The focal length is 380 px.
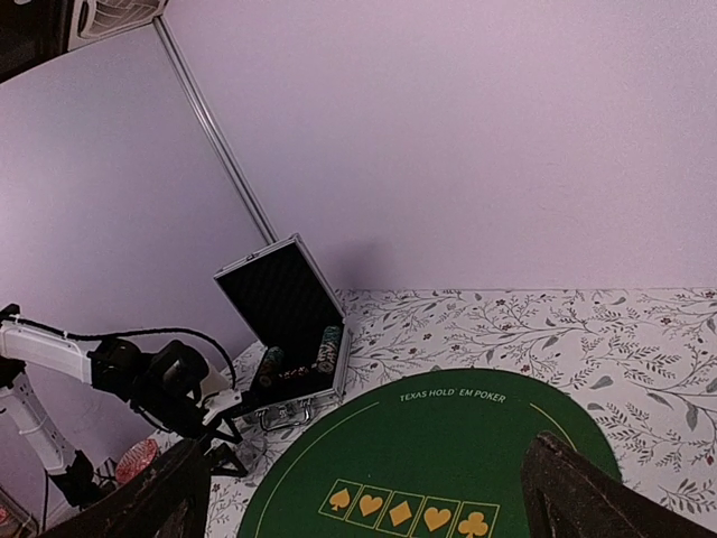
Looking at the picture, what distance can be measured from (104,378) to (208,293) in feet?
1.735

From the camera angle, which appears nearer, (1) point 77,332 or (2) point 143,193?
(1) point 77,332

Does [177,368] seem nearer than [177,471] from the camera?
No

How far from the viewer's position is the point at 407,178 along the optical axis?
2.224 ft

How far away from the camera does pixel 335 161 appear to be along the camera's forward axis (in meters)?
0.764

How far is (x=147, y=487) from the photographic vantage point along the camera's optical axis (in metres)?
0.066

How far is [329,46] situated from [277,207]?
48.5cm

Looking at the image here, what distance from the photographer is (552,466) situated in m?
0.078

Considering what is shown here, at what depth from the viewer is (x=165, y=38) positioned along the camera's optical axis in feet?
2.764

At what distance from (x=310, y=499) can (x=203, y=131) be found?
925mm

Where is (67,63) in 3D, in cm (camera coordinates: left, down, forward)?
(74.6, -52.0, 67.8)

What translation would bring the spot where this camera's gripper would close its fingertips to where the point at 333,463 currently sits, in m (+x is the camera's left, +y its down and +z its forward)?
(0.040, 0.225, 0.398)

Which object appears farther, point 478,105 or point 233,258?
point 233,258

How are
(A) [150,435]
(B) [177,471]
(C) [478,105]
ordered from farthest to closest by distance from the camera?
(A) [150,435]
(C) [478,105]
(B) [177,471]

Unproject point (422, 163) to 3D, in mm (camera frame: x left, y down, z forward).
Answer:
(-108, -179, 636)

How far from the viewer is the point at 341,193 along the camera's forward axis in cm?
80.9

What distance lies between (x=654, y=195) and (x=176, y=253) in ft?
3.295

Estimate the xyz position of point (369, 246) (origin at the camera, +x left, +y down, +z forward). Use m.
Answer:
(-0.020, -0.047, 0.850)

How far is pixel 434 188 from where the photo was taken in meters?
0.653

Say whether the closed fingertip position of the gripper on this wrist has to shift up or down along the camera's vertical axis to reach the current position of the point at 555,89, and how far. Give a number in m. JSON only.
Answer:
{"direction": "up", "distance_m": 0.288}

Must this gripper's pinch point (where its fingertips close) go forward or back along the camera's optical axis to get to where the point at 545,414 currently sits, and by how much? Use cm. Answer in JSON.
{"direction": "forward", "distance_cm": 31.2}

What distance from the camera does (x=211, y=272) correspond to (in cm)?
96.6

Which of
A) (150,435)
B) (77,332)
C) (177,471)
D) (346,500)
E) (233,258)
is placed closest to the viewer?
(177,471)

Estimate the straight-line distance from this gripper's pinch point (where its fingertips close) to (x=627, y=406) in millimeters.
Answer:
415

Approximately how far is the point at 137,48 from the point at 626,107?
1.112 m

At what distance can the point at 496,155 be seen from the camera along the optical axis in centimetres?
54.0

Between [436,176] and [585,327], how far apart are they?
1.139 ft
